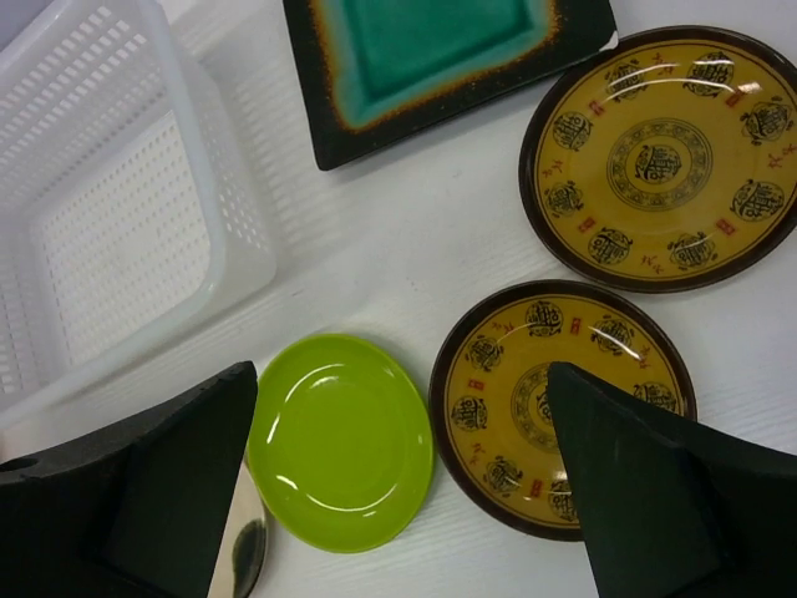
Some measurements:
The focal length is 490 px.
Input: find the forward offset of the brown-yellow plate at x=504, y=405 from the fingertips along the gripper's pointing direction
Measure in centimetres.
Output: 7.5 centimetres
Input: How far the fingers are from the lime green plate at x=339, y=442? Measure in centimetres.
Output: 22.1 centimetres
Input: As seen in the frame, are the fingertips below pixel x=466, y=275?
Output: yes
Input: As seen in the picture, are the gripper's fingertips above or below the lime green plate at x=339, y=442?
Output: above
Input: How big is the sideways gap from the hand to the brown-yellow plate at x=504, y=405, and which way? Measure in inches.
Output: right: 2.6 inches
